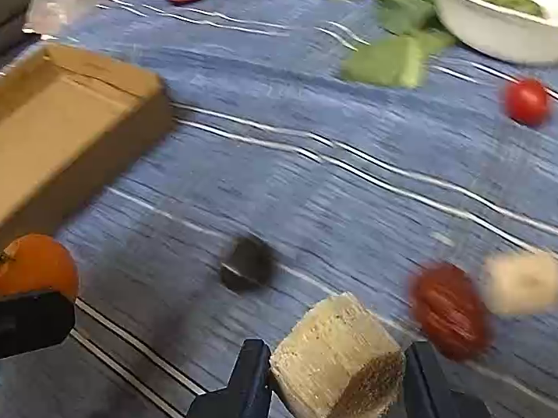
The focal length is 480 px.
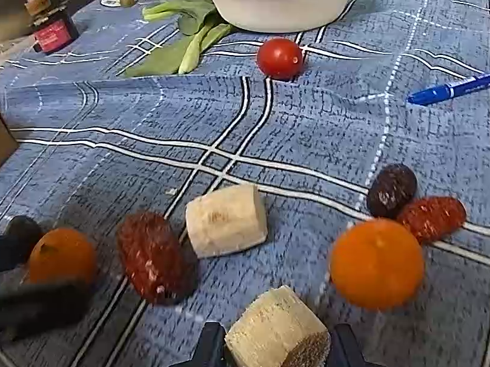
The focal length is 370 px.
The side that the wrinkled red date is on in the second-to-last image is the right.
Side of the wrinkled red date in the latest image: left.
